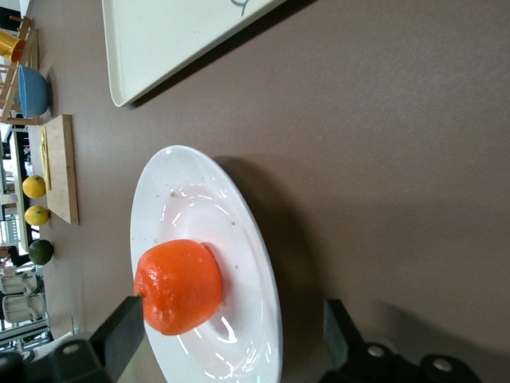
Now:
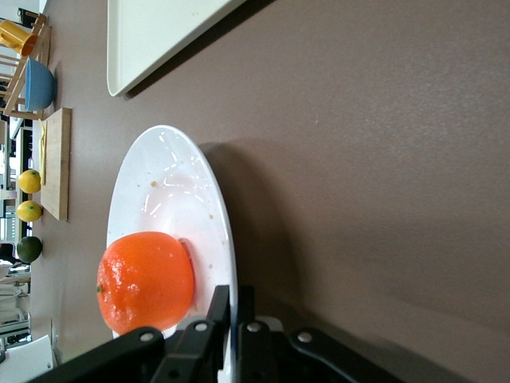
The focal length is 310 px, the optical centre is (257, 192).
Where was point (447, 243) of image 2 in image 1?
[435, 240]
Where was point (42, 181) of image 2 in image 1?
[47, 186]
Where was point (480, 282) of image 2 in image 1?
[462, 270]
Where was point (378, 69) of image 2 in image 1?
[371, 94]
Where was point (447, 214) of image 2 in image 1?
[434, 217]
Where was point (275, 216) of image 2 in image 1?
[289, 219]
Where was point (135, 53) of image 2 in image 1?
[137, 64]
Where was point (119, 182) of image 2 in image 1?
[138, 192]
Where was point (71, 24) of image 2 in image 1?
[61, 29]
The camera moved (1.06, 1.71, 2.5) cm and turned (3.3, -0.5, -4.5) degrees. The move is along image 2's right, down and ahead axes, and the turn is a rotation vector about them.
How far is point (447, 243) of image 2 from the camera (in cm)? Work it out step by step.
In image 1: (435, 240)
Lens distortion: small
With the camera's turn undone = (435, 240) rotated by (-3.3, 0.5, 4.5) degrees = (436, 273)
Parallax in y = 273 - 243 = 30 px
Pixels from centre = 273 - 192 = 81 px
Depth = (focal length · move down - pixels from centre · move ahead) / parallax = (310 · 1.71 - 81 · 2.5) / 30 = (530.1 - 202.5) / 30 = 327.6 / 30 = 10.9 cm
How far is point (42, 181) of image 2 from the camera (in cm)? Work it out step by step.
In image 1: (47, 186)
Lens distortion: small
With the camera's turn undone = (47, 186) rotated by (-3.3, 0.5, 4.5) degrees = (52, 188)
Parallax in x = 52 - 42 = 10 px
Pixels from centre = 52 - 257 = -205 px
Depth = (focal length · move right - pixels from centre · move ahead) / parallax = (310 · 1.06 - (-205) · 2.5) / 10 = (328.6 - (-512.5)) / 10 = 841.1 / 10 = 84.1 cm
